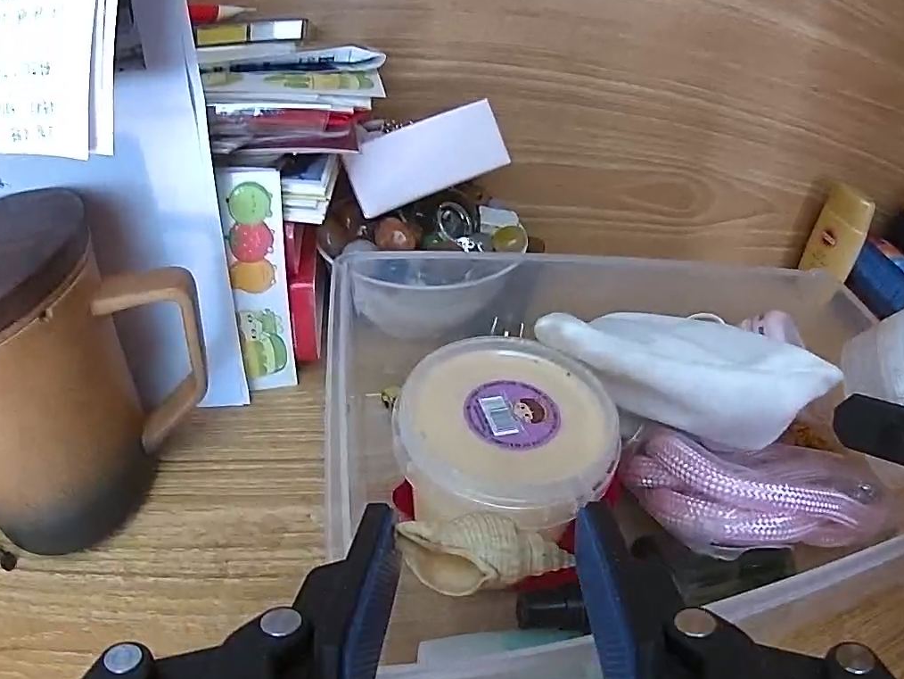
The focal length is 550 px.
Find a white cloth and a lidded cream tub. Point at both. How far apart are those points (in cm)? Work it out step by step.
White cloth: at (697, 362), depth ≈ 16.7 cm
Lidded cream tub: at (505, 420), depth ≈ 16.0 cm
Offset across the image ≈ 6.4 cm
Depth offset = 16.7 − 16.0 = 0.7 cm
Total distance = √(offset across the image² + depth offset²) = √(6.4² + 0.7²) = 6.4 cm
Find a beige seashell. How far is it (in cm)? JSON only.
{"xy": [483, 558], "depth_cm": 14.4}
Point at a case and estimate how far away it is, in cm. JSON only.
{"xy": [898, 367], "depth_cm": 14.6}
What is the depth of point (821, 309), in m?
0.263
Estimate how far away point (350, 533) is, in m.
0.120
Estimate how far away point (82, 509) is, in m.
0.154
